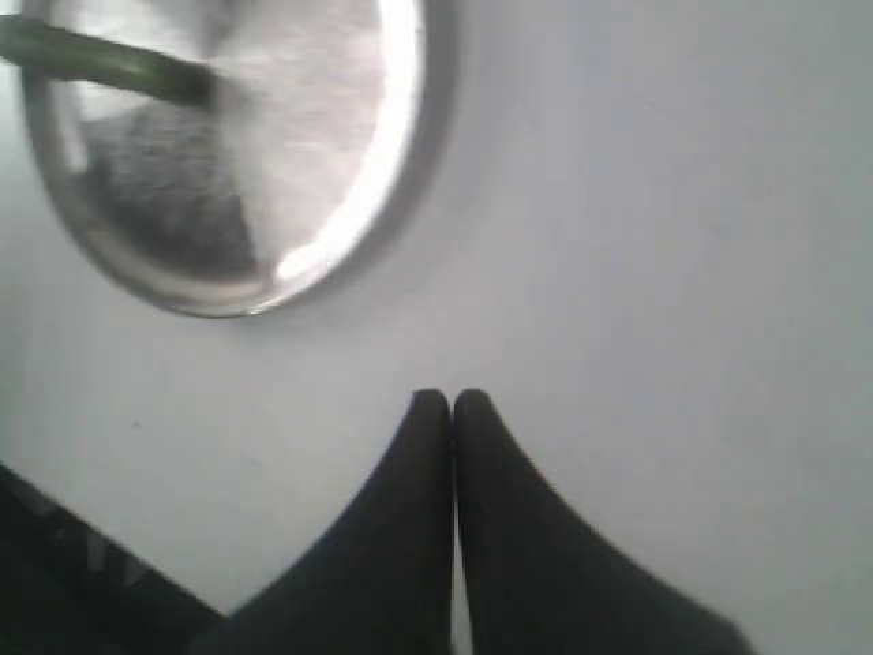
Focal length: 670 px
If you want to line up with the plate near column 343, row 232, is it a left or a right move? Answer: Left
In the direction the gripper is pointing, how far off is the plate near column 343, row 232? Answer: 20.2 cm
